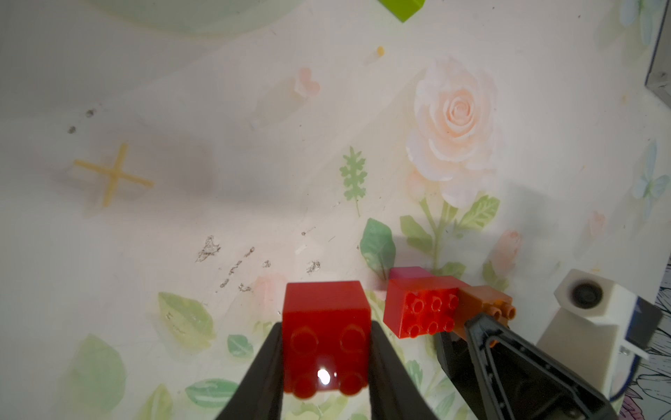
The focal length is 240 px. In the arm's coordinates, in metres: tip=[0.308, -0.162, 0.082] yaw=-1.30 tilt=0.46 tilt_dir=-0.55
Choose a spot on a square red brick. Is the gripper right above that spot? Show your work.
Square red brick: at (325, 305)
Where the gripper would land: (328, 336)
Error right in the image ≈ -0.005 m
Error up in the image ≈ 0.020 m
Image right, in the arm's axes = (cos(yaw), sin(yaw)) = (cos(-1.30), sin(-1.30)) = (0.267, -0.964)
Image up, in the arm's axes = (-sin(yaw), cos(yaw)) = (0.964, 0.267)
Move = error right * image right + error up * image up = -0.005 * (0.267, -0.964) + 0.020 * (0.964, 0.267) = (0.018, 0.010) m
New position = tip + move = (0.308, -0.162) + (0.018, 0.010) = (0.326, -0.152) m
Distance to move = sqrt(0.018^2 + 0.010^2) = 0.021 m
Lined up (within 0.02 m)? 0.021 >= 0.02, so no
